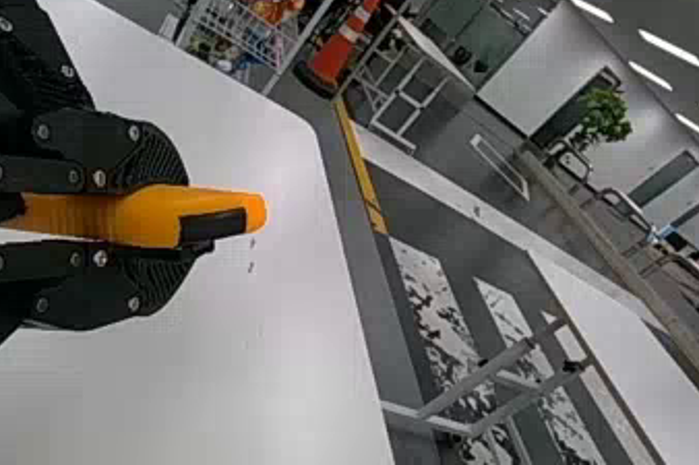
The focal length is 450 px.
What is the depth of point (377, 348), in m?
1.725
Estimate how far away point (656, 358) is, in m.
1.194
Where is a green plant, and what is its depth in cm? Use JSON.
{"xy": [604, 129], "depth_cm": 675.4}
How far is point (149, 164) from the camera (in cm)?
16.6
